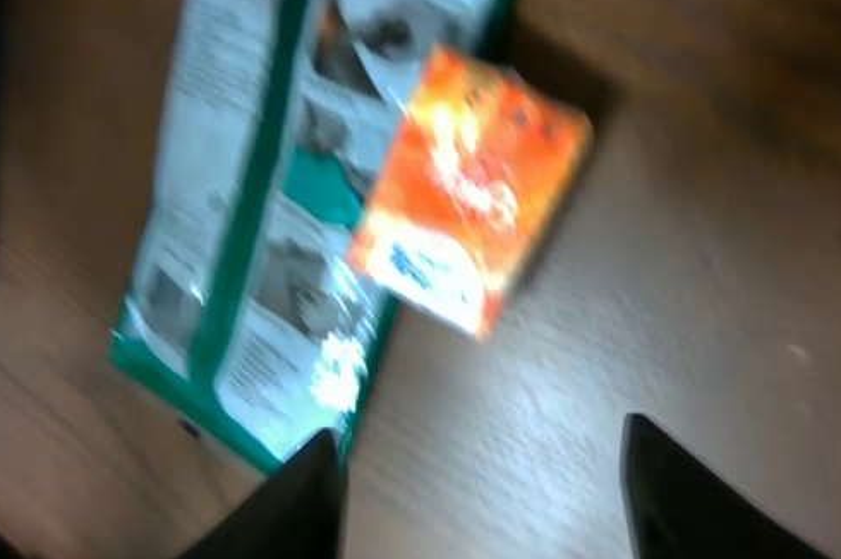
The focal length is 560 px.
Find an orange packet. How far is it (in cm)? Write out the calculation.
Location: (488, 146)
Edge pixels: (405, 298), (520, 81)
Size in pixels = sqrt((520 - 405)**2 + (298 - 81)**2) = 246 px
Physical size ~ 7.4 cm
Depth = focal length * physical size / size in pixels = 560 * 7.4 / 246 = 16.8 cm
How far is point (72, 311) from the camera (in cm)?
30.6
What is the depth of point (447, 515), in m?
0.224
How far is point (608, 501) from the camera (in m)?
0.195
